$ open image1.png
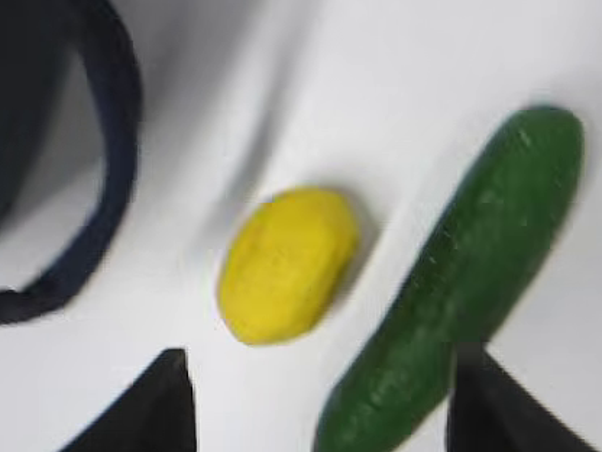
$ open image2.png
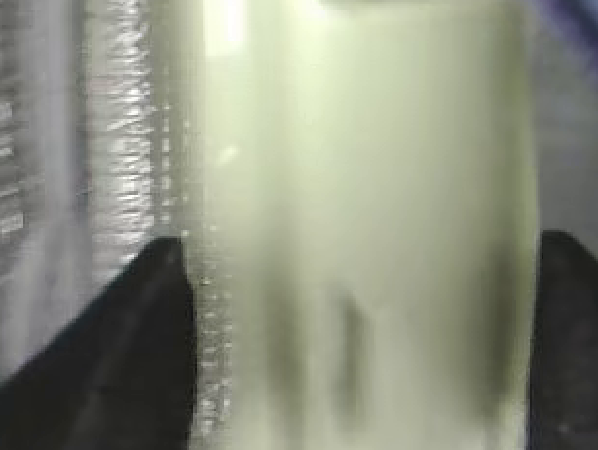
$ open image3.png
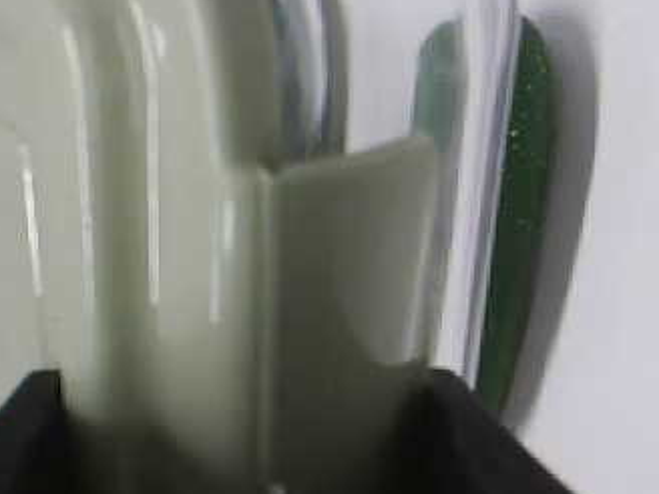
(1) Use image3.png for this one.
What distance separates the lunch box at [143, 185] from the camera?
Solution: 0.090 m
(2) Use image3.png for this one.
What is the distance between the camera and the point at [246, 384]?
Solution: 0.090 m
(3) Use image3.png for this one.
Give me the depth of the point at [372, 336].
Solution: 0.097 m
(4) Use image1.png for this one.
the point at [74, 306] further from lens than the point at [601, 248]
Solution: Yes
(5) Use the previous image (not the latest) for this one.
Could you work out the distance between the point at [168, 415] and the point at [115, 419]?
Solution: 0.019 m
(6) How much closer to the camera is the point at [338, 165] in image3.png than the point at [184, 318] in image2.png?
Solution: 0.024 m
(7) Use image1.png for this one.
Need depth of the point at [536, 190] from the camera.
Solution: 0.240 m
